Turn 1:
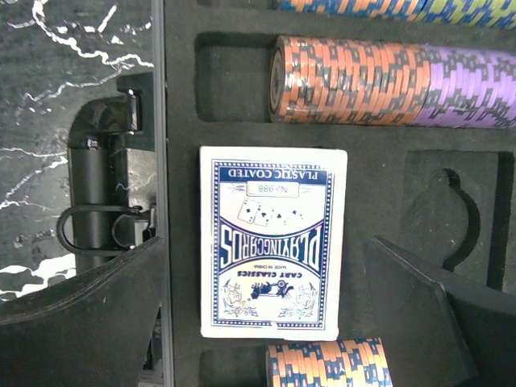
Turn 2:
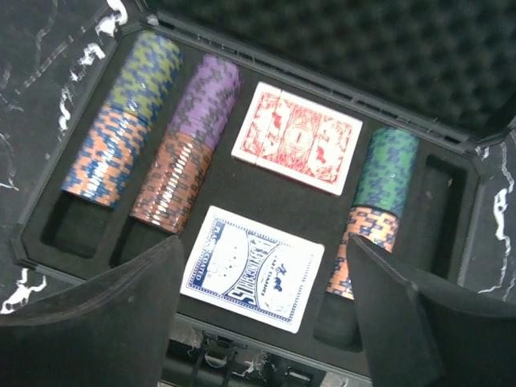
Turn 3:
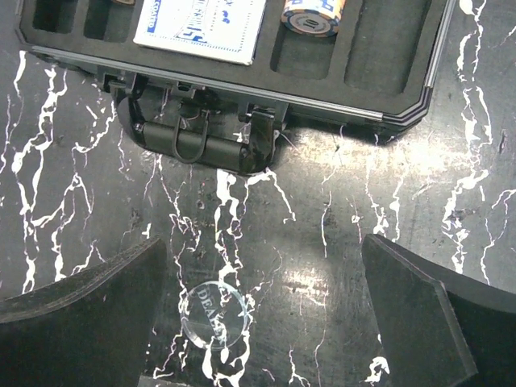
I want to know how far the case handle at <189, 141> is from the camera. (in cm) ~28.5 cm
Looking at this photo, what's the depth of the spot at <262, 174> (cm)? ~29.6 cm
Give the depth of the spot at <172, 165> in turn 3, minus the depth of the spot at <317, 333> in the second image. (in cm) 4.9 cm
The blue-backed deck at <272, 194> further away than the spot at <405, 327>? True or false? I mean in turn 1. true
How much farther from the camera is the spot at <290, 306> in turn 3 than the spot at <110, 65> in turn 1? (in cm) 8.1 cm
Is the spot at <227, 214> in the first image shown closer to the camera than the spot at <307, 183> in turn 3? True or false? true
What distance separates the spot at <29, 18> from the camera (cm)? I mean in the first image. ~19.9 cm
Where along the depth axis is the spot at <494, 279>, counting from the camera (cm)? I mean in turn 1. ~20.2 cm
